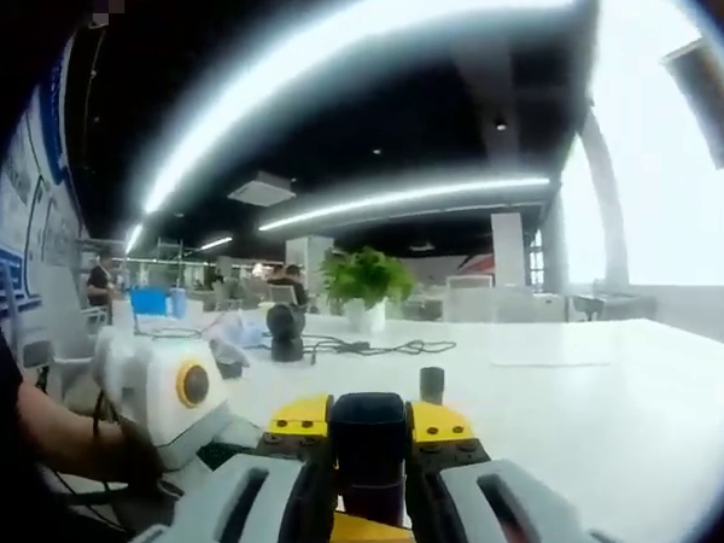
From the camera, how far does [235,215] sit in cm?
465.4

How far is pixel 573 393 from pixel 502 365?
0.20 m

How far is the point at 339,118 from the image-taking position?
233.4 cm

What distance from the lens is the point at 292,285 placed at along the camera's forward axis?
3.43 meters

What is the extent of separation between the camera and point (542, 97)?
5.131 feet

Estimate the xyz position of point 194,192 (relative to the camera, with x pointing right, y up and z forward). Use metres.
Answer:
(-2.853, 1.337, 3.501)

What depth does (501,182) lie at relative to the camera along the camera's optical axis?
328.0cm

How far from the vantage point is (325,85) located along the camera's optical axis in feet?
5.98

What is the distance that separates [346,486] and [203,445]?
95 mm

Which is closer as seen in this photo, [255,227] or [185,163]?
[185,163]

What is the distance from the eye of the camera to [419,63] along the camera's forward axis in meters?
1.53

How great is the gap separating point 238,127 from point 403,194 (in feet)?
8.78

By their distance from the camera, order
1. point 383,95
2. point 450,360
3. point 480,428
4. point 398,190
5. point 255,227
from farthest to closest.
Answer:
point 255,227, point 398,190, point 383,95, point 450,360, point 480,428

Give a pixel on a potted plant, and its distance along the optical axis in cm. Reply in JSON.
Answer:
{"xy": [366, 279], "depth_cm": 88.6}

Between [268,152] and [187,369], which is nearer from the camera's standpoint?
[187,369]

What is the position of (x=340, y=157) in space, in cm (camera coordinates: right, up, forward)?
(-29.3, 148.8, 309.7)

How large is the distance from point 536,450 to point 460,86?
2535mm

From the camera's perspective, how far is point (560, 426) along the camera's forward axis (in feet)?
0.64
